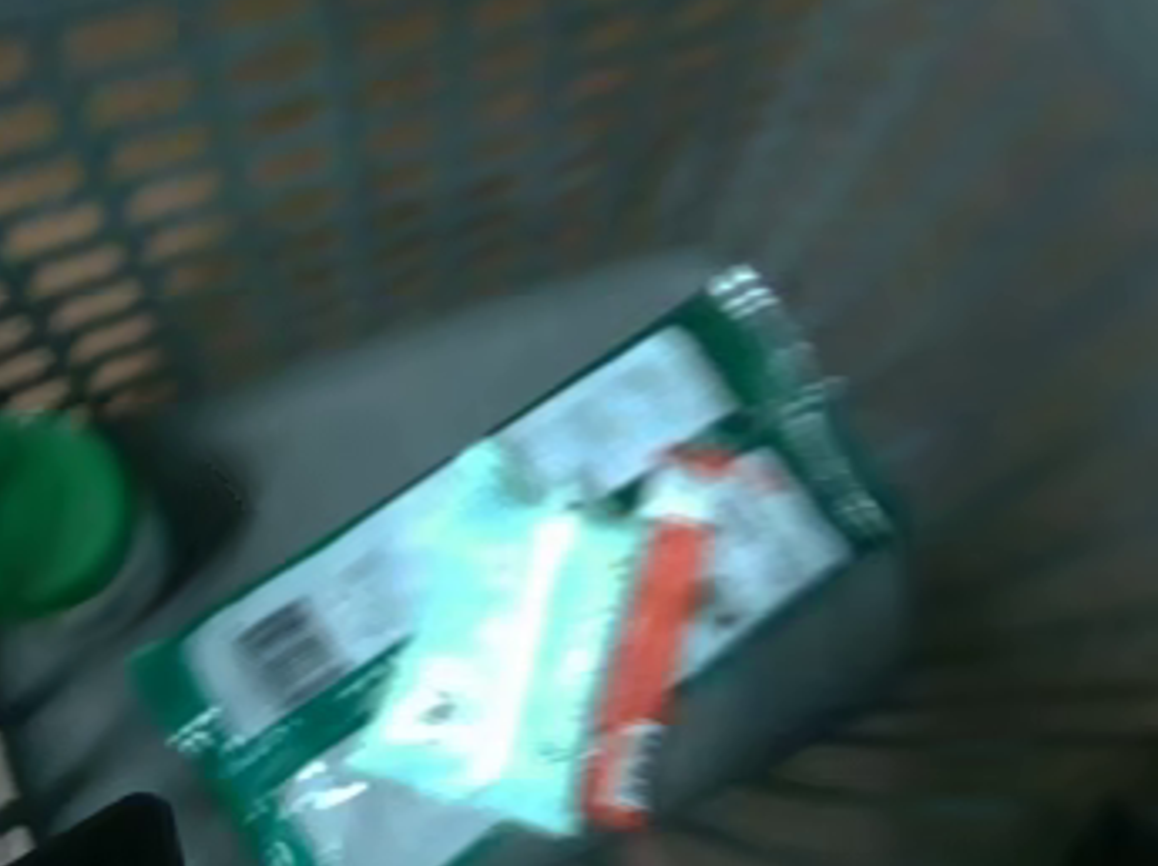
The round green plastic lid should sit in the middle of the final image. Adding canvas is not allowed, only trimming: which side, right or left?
right
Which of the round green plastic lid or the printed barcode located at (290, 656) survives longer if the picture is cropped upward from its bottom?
the round green plastic lid
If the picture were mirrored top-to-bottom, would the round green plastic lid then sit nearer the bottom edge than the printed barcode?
yes
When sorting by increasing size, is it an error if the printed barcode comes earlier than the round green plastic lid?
no
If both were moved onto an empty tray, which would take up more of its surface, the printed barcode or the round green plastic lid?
the round green plastic lid
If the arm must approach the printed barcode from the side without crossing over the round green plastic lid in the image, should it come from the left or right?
right
